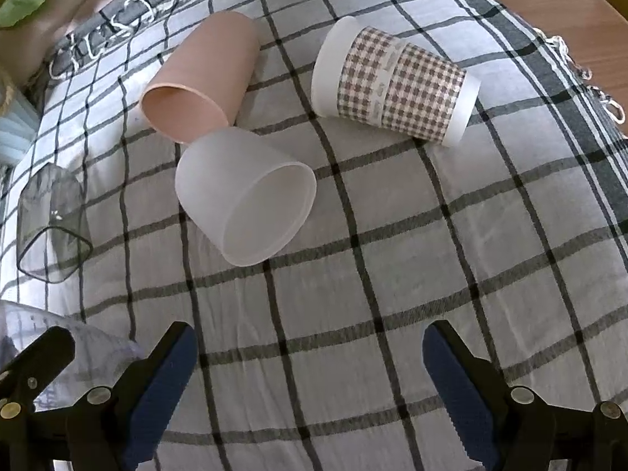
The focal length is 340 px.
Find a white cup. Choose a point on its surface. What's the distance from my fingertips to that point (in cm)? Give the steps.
Where the fingertips would meet: pixel (312, 328), depth: about 12.9 cm
White cup: pixel (244, 191), depth: about 16.0 cm
Forward = object depth - fingertip depth = 16.0 - 12.9 = 3.1 cm
Right of the fingertips: about -3.2 cm
Down from the fingertips: about -5.7 cm
Total distance = sqrt(forward^2 + right^2 + down^2) = sqrt(3.1^2 + (-3.2)^2 + (-5.7)^2) = 7.2 cm
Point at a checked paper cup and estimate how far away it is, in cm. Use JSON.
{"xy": [374, 78], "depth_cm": 17.8}
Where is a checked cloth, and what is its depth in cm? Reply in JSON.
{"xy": [312, 440], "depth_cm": 17.3}
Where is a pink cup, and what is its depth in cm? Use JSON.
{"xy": [197, 111], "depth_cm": 25.3}
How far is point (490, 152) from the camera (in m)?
0.203
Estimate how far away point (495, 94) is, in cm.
21.5
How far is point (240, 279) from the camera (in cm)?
21.6
